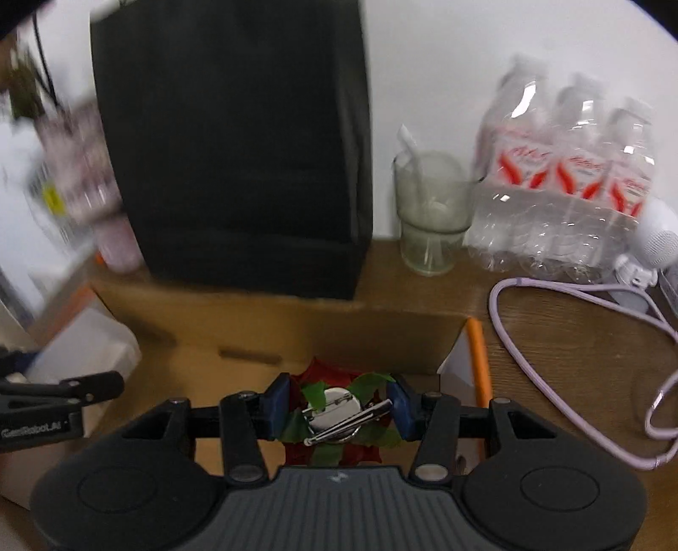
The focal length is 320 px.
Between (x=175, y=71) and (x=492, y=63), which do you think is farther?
(x=492, y=63)

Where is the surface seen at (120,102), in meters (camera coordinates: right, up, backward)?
(-0.198, 0.183, -0.186)

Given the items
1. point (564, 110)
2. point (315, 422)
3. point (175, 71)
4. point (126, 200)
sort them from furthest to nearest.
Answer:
point (126, 200)
point (564, 110)
point (175, 71)
point (315, 422)

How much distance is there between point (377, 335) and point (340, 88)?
0.161 m

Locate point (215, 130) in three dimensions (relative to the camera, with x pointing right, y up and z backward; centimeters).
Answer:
(-9.6, 13.5, -20.2)

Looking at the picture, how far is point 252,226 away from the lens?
0.263 m

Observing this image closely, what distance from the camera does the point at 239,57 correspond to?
15.7cm

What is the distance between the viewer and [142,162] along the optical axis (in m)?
0.231

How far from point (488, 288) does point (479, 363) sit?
0.164m

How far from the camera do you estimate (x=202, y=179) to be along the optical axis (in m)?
0.236

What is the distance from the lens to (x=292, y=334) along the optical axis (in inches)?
8.58

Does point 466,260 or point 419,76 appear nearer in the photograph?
point 419,76

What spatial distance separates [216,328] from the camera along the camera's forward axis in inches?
8.98

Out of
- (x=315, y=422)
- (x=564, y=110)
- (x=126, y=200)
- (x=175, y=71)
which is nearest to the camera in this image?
(x=315, y=422)

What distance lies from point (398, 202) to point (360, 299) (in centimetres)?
10.0

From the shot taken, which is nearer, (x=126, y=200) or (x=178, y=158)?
(x=178, y=158)

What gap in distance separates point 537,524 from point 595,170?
1.009ft

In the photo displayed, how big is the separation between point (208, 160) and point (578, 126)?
0.333m

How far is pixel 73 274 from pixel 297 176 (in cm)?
42.7

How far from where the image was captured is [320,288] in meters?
0.291

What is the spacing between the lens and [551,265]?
0.305m

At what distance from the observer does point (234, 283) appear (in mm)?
316

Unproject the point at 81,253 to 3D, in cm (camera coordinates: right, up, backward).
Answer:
(-45.1, 9.1, -40.7)
